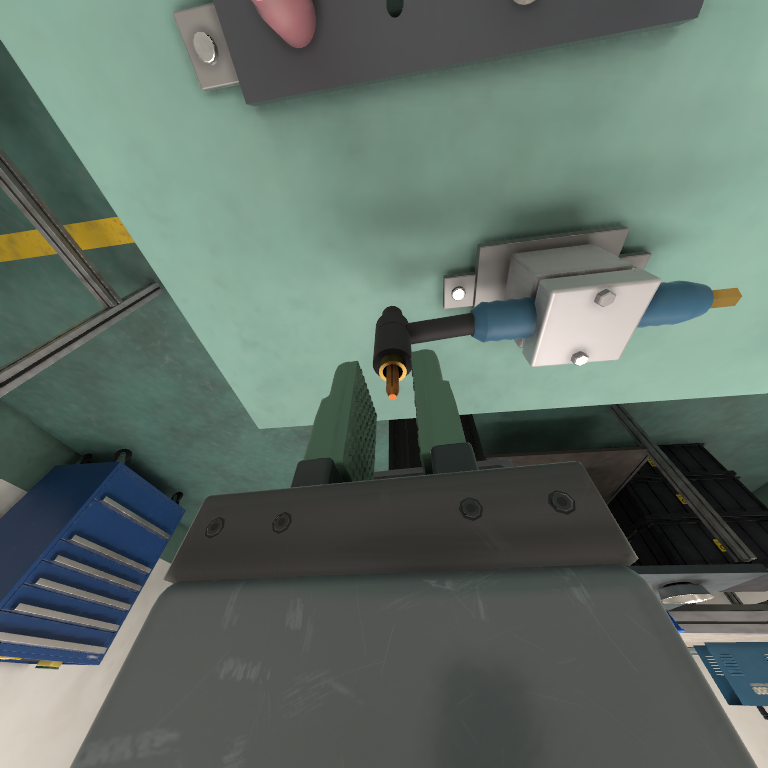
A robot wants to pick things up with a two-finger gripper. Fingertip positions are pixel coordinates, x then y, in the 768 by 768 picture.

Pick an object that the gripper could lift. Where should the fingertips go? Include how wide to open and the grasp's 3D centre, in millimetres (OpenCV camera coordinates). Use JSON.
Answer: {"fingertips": [[508, 360], [531, 235]], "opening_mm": 82, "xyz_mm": [83, -47, 169]}

